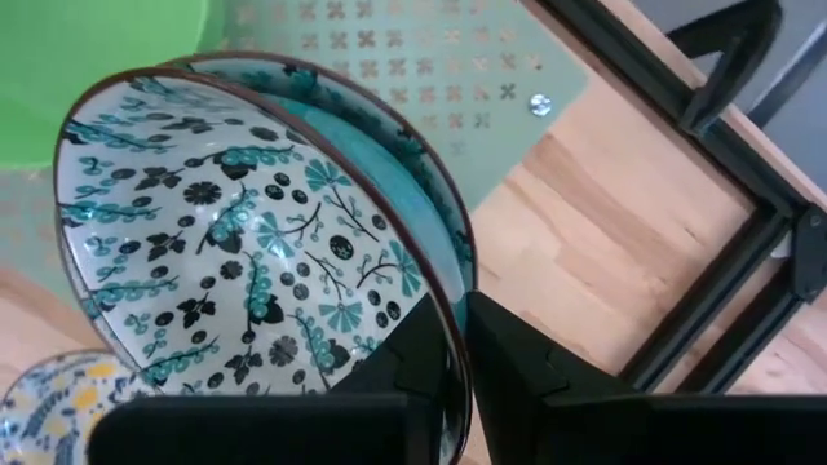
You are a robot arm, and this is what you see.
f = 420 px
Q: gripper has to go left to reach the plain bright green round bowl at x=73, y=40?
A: yes
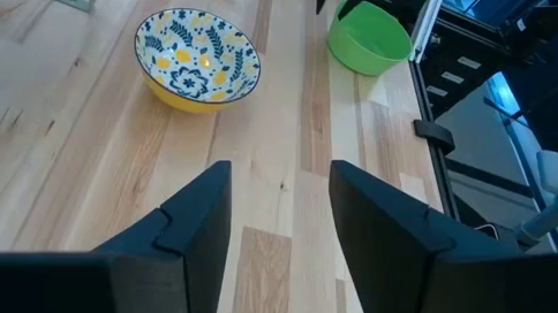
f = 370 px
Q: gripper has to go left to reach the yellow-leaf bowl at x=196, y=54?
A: yes
